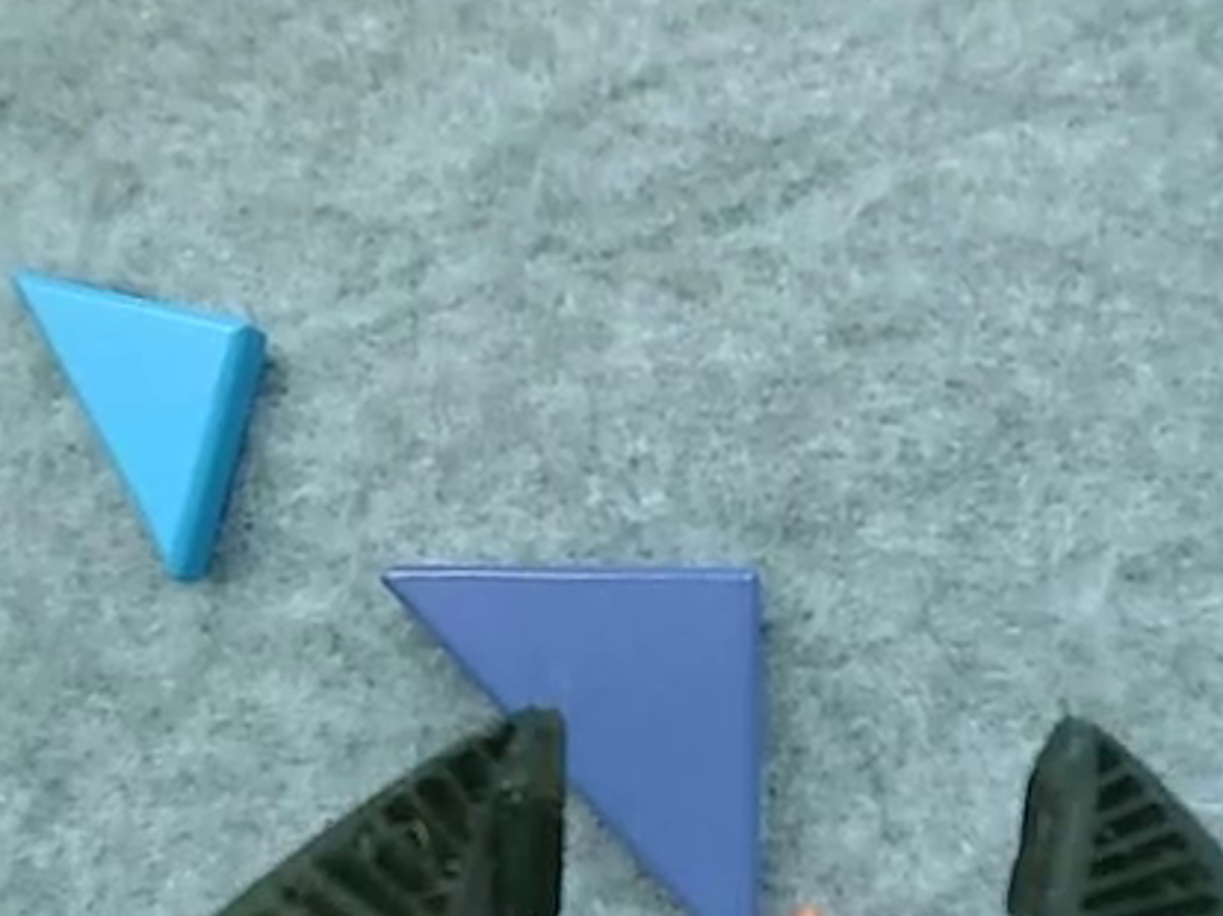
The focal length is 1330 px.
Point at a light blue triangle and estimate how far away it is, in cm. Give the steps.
Position in the image: (160, 394)
Endpoints: (98, 431), (265, 342)
Apparent size = √((265 - 98)² + (431 - 342)²) = 189 px
Actual size ≈ 2.4 cm
Depth = focal length × actual size / apparent size = 1330 × 2.4 / 189 = 16.9 cm
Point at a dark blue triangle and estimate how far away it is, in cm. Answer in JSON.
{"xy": [633, 689], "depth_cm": 16.0}
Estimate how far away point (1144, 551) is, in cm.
16.5
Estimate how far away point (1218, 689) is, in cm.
16.2
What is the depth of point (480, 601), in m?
0.163
